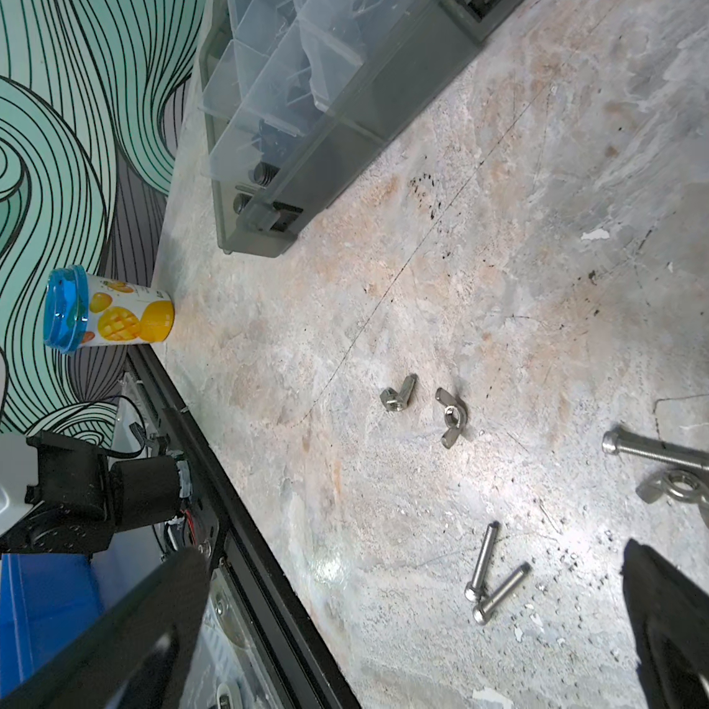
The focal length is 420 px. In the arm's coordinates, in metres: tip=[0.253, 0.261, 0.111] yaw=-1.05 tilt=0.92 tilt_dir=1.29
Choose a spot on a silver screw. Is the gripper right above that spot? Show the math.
Silver screw: pixel (473, 591)
Where the gripper would land: (581, 494)
Gap right in the picture: about -0.052 m
Gap up in the picture: about -0.049 m
Picture right, in the arm's axes = (cos(yaw), sin(yaw)) = (cos(-1.05), sin(-1.05)) = (0.498, -0.867)
Picture up, in the arm's axes = (-sin(yaw), cos(yaw)) = (0.867, 0.498)
Move = gap right * picture right + gap up * picture up = -0.052 * (0.498, -0.867) + (-0.049) * (0.867, 0.498) = (-0.068, 0.021) m
Target = tip + move = (0.253, 0.261) + (-0.068, 0.021) = (0.185, 0.282) m
Length of the move = sqrt((-0.068)^2 + 0.021^2) = 0.071 m
Lined up (within 0.02 m)? 0.071 >= 0.02, so no
